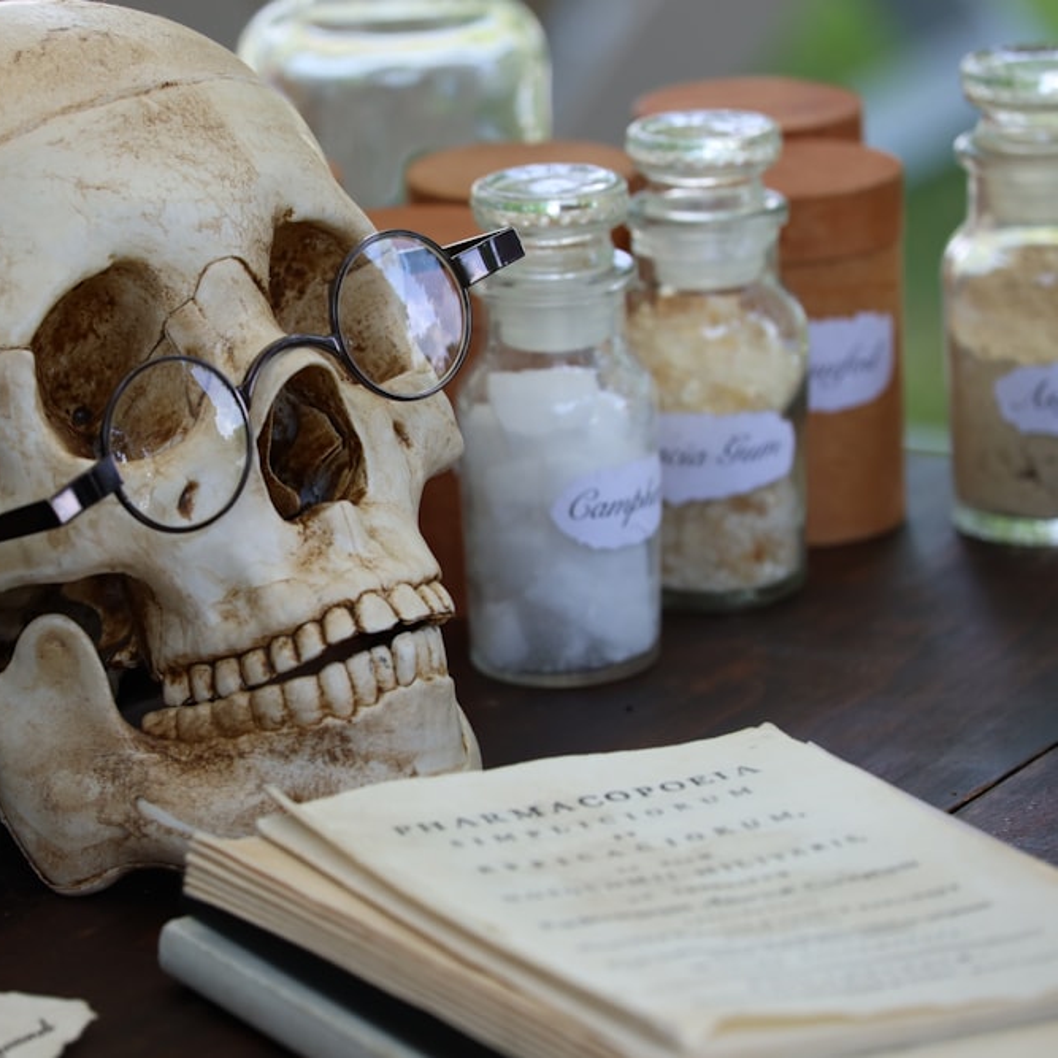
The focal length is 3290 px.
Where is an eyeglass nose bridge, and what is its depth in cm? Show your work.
Pixel: (297, 343)
Edge pixels: (243, 373), (346, 349)
Apparent span = √((346 - 243)² + (373 - 349)²) = 106 px
True span ≈ 2.0 cm
Depth = focal length · true span / apparent span = 3290 · 2.0 / 106 = 62.1 cm
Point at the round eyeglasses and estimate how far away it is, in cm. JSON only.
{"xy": [197, 413], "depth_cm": 60.6}
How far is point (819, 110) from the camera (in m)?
0.829
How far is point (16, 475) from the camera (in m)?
0.596
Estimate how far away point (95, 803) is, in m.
0.609
